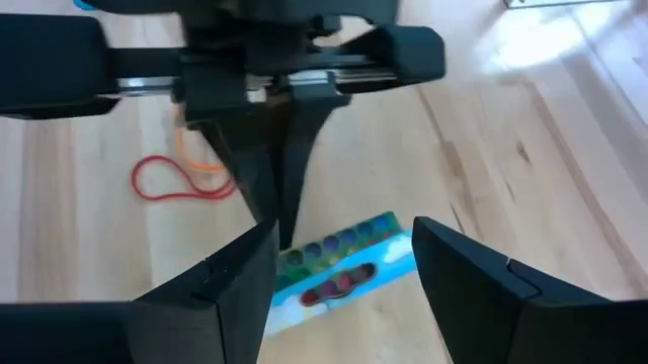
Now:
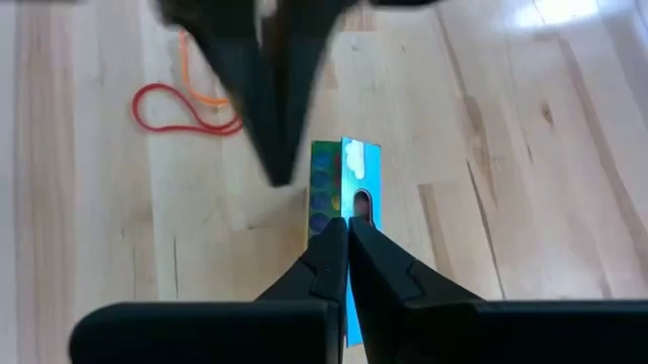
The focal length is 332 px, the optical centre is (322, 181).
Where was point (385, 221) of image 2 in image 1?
hidden
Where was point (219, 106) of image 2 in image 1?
[212, 172]
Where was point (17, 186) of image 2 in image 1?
[22, 263]
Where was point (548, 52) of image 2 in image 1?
[516, 94]
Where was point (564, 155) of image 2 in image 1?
[544, 190]
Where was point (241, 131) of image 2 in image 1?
[236, 196]
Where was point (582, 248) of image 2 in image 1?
[574, 280]
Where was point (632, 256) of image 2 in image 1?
[624, 285]
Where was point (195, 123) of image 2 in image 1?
[191, 190]
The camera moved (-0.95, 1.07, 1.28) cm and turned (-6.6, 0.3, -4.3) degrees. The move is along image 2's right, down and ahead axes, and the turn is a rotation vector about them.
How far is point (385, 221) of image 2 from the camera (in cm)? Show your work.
Match in image 1: hidden, so can't triangulate
Depth ≈ 22.6 cm
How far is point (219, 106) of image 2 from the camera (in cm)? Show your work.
Match in image 1: (212, 172)
Lens distortion: small
With the camera's turn undone = (212, 172) rotated by (6.6, -0.3, 4.3) degrees = (211, 125)
Parallax in y = 125 − 106 = 19 px
Pixels from centre = 125 − 181 = -56 px
Depth = (focal length × move down − pixels from centre × move ahead) ÷ parallax = (332 × 1.07 − (-56) × 1.28) ÷ 19 = (355.24 − (-71.68)) ÷ 19 = 426.92 ÷ 19 = 22.5 cm
